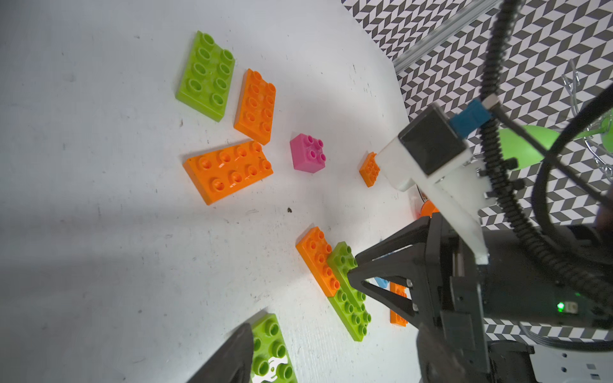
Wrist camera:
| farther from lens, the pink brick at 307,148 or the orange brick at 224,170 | pink brick |
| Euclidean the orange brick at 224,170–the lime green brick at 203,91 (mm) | 61 |
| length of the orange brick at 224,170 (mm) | 60 |
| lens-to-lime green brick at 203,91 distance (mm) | 166 |
